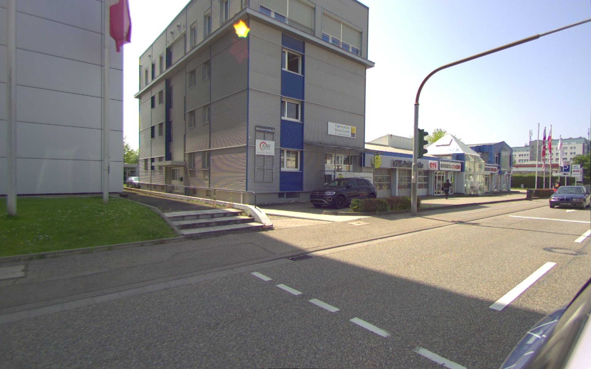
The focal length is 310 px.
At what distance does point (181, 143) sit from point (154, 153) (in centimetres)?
621

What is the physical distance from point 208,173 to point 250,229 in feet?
42.3

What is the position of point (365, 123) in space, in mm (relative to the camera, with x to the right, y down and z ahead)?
(5622, -4216, 23150)

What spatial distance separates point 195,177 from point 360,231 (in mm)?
15820

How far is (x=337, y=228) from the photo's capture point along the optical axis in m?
8.71

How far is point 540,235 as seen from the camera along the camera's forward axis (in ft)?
28.1

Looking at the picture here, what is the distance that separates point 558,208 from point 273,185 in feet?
54.9

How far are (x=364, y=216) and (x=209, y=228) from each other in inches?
235

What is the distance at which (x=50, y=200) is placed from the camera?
9577 millimetres

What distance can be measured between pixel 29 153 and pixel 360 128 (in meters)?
18.9

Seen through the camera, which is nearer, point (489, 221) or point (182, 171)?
point (489, 221)

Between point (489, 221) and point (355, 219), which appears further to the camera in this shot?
point (489, 221)

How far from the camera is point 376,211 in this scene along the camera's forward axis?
11.8 metres

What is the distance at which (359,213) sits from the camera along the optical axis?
1169cm

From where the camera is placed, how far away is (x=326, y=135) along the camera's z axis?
2033 cm

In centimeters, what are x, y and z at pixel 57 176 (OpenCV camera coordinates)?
(-845, -16, 1101)

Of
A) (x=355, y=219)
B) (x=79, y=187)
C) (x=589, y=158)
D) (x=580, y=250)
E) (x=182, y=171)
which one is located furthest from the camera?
(x=589, y=158)

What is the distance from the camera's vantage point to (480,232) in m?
8.99

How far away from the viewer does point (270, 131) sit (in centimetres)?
1736

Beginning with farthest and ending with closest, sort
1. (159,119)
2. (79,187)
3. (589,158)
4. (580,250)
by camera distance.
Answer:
1. (589,158)
2. (159,119)
3. (79,187)
4. (580,250)

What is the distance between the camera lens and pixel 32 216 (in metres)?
6.69

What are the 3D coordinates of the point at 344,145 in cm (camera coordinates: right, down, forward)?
(343, -218, 1964)

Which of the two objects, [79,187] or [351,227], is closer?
[351,227]
